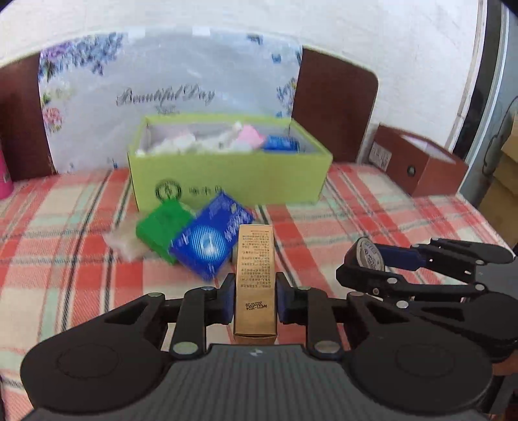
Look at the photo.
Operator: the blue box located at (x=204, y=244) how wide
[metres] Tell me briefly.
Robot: About 0.053 meters, judging by the image.
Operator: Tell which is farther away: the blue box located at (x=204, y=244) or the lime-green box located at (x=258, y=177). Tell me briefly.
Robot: Looks like the lime-green box.
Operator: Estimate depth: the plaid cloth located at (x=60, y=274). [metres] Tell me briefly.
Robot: The plaid cloth located at (x=60, y=274) sits about 0.206 meters away.
